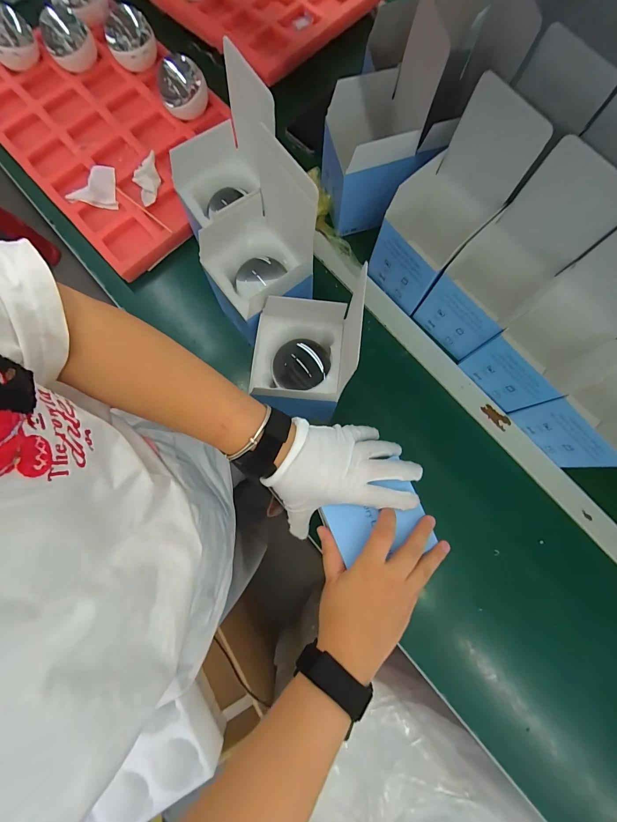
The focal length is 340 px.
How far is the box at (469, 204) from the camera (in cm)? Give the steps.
Edge pixels: (524, 99), (381, 289)
Physical size ≈ 32.1 cm
Size in pixels = √((524 − 381)² + (289 − 99)²) = 238 px
Distance = focal length × physical size / size in pixels = 340 × 32.1 / 238 = 45.9 cm
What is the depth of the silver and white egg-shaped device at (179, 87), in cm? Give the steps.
Edge pixels: (182, 54), (182, 121)
Physical size ≈ 10.7 cm
Size in pixels = 121 − 54 = 67 px
Distance = focal length × physical size / size in pixels = 340 × 10.7 / 67 = 54.3 cm
